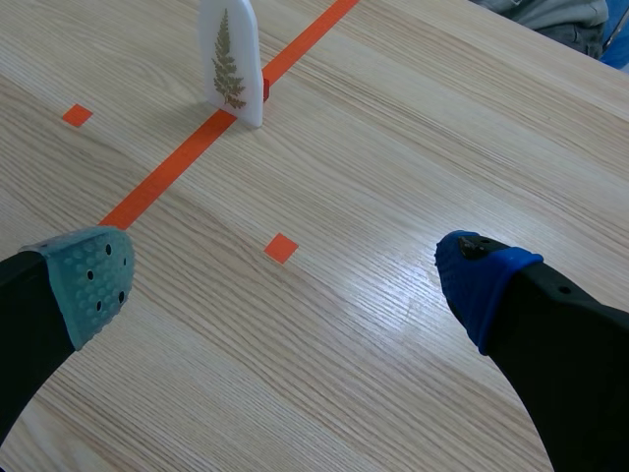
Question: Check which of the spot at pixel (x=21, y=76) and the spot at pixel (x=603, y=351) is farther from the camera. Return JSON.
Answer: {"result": "spot at pixel (x=21, y=76)"}

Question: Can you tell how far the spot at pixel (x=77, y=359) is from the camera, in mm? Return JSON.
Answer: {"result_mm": 252}

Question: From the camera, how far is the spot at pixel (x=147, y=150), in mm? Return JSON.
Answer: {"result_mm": 326}

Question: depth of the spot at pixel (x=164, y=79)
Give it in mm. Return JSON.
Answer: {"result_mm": 361}

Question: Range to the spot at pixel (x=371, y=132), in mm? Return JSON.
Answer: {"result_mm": 362}

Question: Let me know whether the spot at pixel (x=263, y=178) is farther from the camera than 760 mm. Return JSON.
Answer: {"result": false}

